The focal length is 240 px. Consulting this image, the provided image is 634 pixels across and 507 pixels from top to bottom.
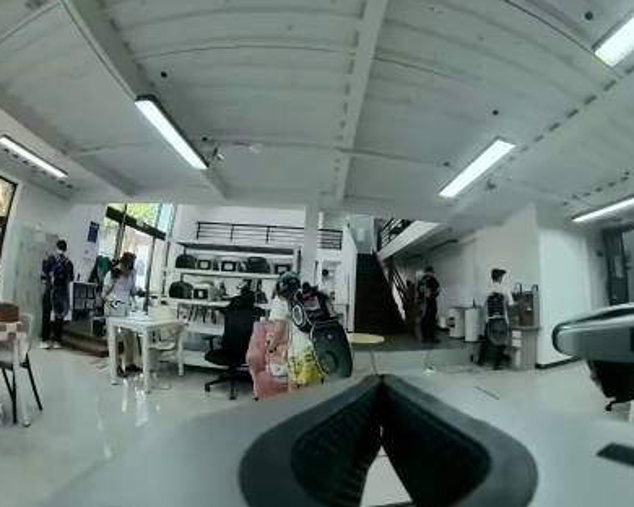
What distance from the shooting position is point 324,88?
192.0cm

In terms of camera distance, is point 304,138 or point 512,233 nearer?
point 304,138

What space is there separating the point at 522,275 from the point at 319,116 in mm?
4100

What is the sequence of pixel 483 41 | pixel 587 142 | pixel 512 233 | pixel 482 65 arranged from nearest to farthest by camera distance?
pixel 483 41 → pixel 482 65 → pixel 587 142 → pixel 512 233

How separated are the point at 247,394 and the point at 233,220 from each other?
4595 mm

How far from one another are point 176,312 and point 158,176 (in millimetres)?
2119

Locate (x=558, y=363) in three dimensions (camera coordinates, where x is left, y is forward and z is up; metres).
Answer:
(-3.894, 2.598, -1.904)

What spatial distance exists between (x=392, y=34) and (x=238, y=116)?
168.0 cm

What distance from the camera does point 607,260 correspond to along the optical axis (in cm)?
280.3

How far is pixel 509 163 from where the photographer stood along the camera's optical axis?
236.9 centimetres

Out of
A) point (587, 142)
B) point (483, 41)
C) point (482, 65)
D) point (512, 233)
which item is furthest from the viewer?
point (512, 233)

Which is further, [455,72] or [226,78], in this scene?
[226,78]

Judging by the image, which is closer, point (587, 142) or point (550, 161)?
point (587, 142)

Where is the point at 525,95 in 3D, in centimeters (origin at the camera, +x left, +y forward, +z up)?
(-168.6, 138.3, 141.4)

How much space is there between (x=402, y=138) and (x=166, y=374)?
4.197m

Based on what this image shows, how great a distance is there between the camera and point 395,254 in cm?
525.6

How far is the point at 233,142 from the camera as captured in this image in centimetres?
278.3

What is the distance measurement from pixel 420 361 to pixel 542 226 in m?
3.191

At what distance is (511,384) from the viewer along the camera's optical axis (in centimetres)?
236.8

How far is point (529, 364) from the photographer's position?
2.756 meters

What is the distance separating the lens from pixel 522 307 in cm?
315.5

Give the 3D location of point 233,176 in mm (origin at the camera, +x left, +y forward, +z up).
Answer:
(1302, 3738, 1163)

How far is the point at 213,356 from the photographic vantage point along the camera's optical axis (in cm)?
277.4
